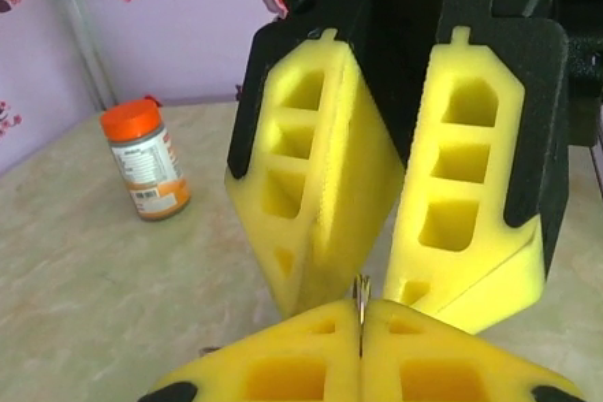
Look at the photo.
Right now, the small orange-capped bottle is 0.436 m from the gripper tips.
